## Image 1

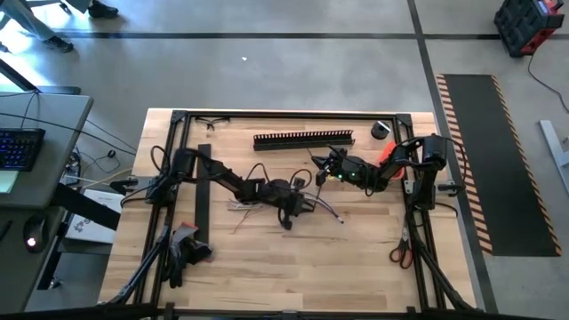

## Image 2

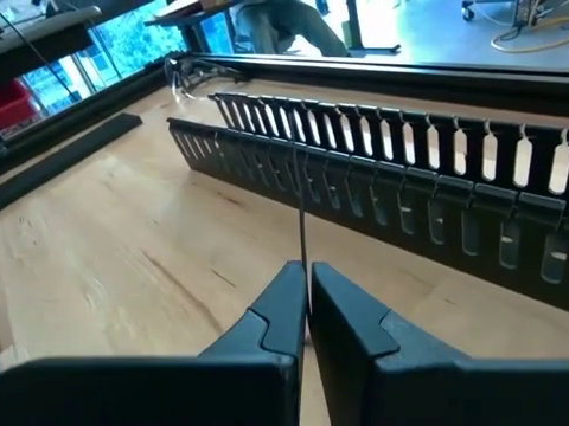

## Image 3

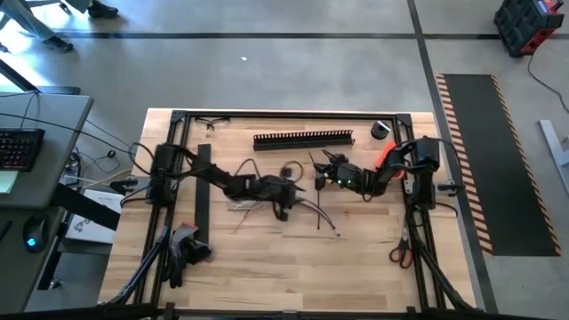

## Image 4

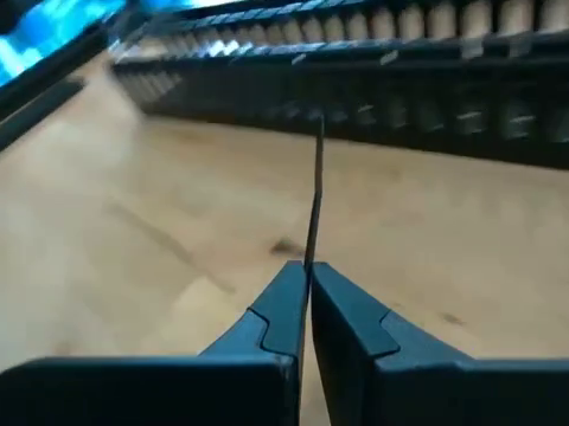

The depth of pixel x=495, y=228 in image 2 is 14.2 centimetres.
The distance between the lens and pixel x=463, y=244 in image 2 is 15.9 centimetres.
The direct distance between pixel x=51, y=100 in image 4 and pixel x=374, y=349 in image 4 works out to 46.8 centimetres.
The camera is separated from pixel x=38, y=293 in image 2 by 24.6 centimetres.
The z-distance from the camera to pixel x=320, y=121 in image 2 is 24.6 centimetres.
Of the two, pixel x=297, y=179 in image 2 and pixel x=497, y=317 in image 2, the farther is pixel x=297, y=179 in image 2.
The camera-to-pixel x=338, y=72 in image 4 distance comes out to 15.7 centimetres.
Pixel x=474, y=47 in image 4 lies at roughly 12.1 centimetres from the camera.
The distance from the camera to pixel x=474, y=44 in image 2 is 252.7 centimetres.
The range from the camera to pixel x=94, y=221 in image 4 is 21.9 centimetres.
